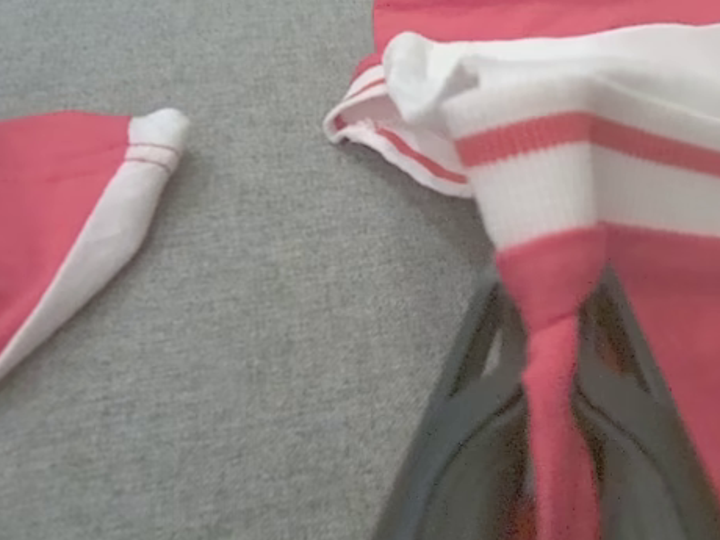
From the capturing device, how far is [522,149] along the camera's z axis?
91 mm

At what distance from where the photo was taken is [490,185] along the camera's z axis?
9.2 cm

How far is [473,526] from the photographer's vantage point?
0.223 ft

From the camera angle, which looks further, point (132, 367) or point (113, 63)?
point (113, 63)

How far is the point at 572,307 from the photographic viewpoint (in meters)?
0.085

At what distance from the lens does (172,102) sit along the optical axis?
22.2 cm

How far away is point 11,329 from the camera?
0.168m

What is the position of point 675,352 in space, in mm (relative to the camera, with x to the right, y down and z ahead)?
(48, 13, 111)

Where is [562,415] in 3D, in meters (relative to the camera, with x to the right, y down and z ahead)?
(0.021, 0.015, 0.077)

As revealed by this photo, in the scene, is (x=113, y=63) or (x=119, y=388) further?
(x=113, y=63)

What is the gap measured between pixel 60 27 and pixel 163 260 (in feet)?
0.364

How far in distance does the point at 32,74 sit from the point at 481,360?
7.63 inches

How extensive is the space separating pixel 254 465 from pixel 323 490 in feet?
0.046

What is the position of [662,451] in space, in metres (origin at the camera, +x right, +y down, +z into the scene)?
(0.028, 0.017, 0.068)

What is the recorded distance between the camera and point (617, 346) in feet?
0.274

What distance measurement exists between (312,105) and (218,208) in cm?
4.3

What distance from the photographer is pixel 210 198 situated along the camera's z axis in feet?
0.646

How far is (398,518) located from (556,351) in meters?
0.024

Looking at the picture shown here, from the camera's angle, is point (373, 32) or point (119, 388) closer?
point (119, 388)

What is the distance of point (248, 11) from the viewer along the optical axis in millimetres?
254

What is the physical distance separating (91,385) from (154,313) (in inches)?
0.74
